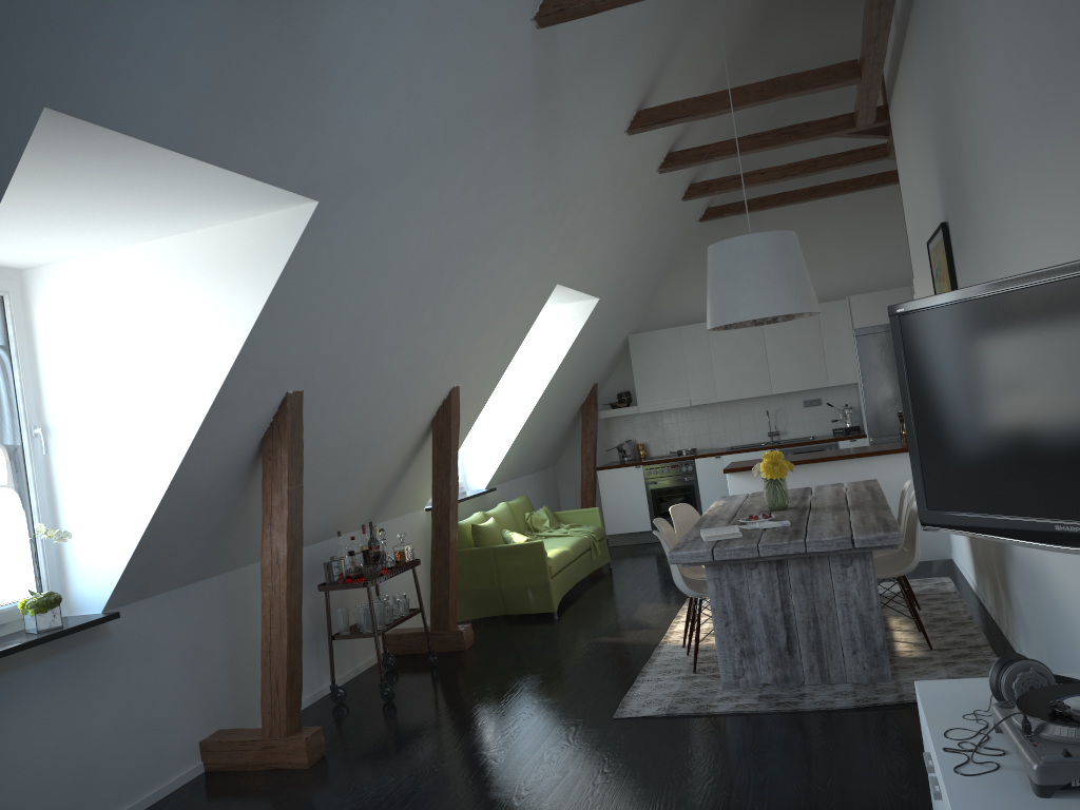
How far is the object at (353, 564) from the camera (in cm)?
571.7
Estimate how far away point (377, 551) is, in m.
6.038
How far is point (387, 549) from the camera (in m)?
5.916
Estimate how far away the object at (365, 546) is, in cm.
627.4
